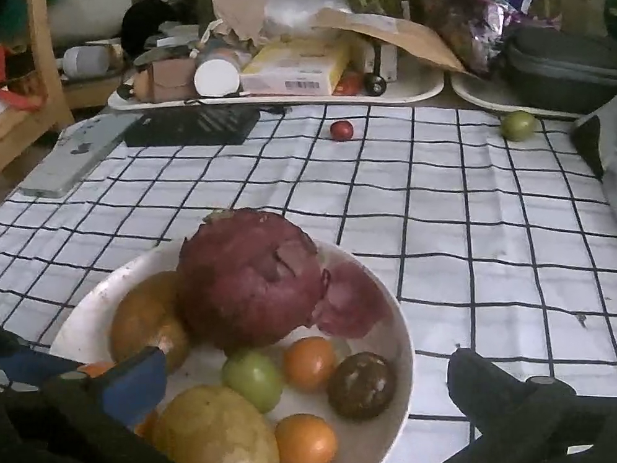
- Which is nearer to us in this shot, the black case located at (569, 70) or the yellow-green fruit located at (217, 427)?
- the yellow-green fruit
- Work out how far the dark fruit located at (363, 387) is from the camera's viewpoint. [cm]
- about 20.8cm
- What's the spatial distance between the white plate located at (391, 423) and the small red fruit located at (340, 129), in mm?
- about 303mm
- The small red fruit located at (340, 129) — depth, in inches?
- about 17.1in
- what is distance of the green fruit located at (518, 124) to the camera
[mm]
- about 402mm
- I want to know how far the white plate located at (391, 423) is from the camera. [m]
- about 0.194m
